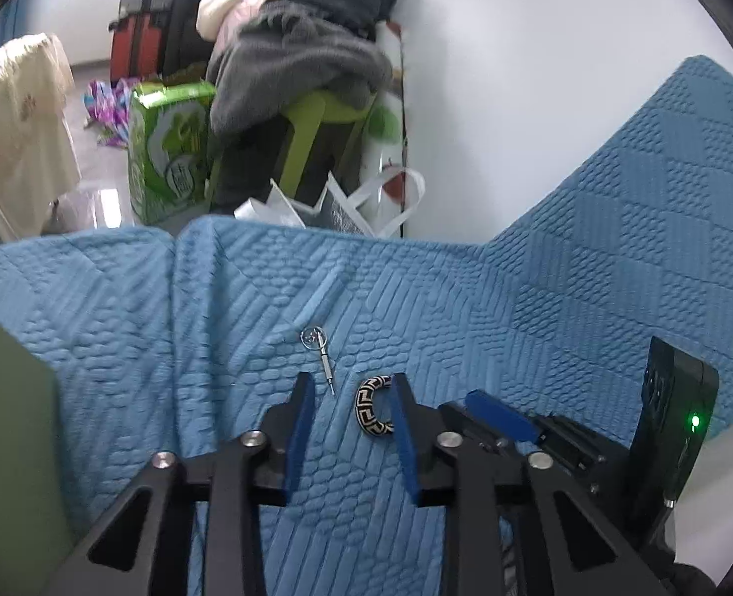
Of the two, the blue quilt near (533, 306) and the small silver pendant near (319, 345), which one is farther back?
the blue quilt

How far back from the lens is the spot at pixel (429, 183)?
61.8cm

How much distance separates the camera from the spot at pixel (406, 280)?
32.0cm

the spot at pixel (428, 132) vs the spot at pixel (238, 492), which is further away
the spot at pixel (428, 132)

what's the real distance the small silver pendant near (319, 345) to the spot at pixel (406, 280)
13.0cm

